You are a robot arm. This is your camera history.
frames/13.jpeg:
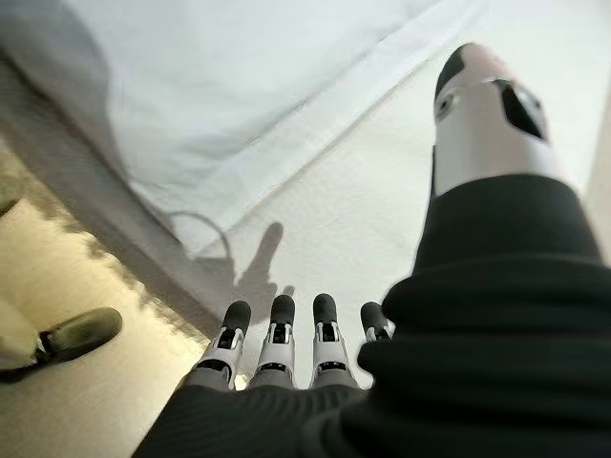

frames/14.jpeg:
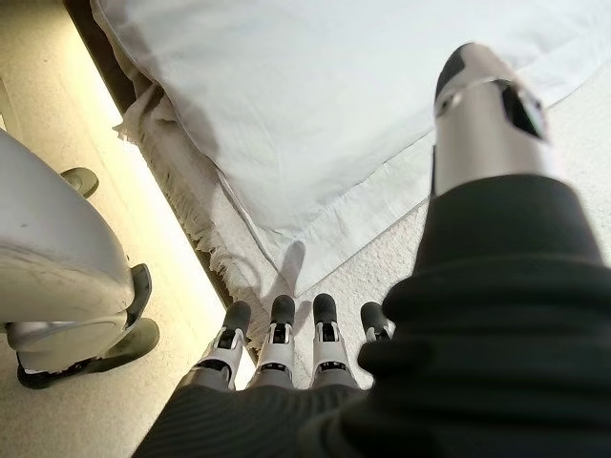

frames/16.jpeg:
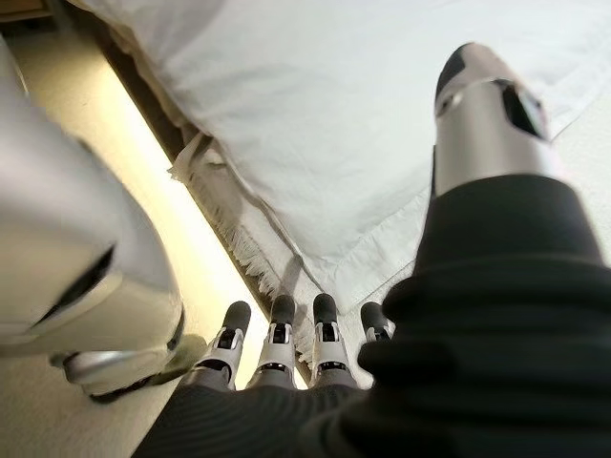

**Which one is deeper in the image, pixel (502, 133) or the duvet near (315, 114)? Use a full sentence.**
Given the duvet near (315, 114) and pixel (502, 133), the farther one from the lens is the duvet near (315, 114).

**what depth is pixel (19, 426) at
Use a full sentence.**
Seen from the camera, pixel (19, 426) lies at a depth of 47.1cm.

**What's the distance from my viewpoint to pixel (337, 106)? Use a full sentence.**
Pixel (337, 106) is at a depth of 33.6cm.

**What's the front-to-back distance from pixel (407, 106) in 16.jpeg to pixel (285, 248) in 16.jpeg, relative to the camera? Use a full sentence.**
Pixel (285, 248) in 16.jpeg sits deeper in the scene than pixel (407, 106) in 16.jpeg, by 7.0cm.

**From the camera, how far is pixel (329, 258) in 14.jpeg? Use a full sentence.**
The z-distance from the camera to pixel (329, 258) in 14.jpeg is 33.0cm.

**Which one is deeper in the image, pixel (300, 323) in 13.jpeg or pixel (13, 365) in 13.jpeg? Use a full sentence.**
Depth comparison of pixel (13, 365) in 13.jpeg and pixel (300, 323) in 13.jpeg: the farther is pixel (13, 365) in 13.jpeg.

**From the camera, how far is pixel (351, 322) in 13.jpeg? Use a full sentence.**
Seen from the camera, pixel (351, 322) in 13.jpeg lies at a depth of 37.5cm.

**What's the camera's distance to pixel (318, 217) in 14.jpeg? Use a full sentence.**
The range from the camera to pixel (318, 217) in 14.jpeg is 33.4cm.

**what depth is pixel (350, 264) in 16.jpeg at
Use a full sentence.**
Pixel (350, 264) in 16.jpeg is at a depth of 37.8cm.

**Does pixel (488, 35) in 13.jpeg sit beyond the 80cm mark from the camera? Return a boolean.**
False

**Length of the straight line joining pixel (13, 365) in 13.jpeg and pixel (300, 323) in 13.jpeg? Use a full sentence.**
The straight-line distance between pixel (13, 365) in 13.jpeg and pixel (300, 323) in 13.jpeg is 51.3cm.

